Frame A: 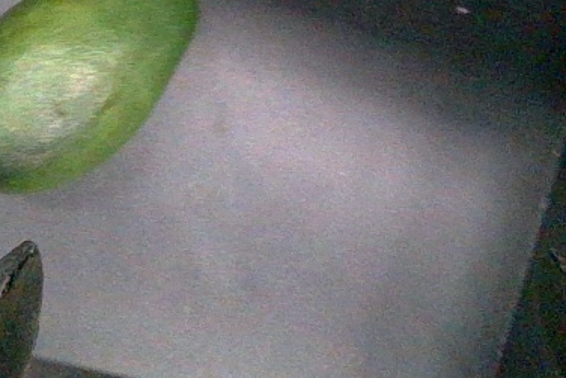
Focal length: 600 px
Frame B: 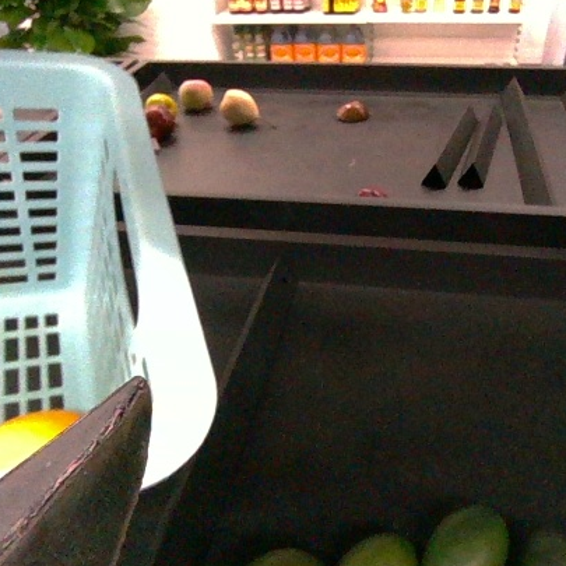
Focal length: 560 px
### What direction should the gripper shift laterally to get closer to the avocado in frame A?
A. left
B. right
A. left

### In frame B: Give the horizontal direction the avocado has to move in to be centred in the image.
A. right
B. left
B. left

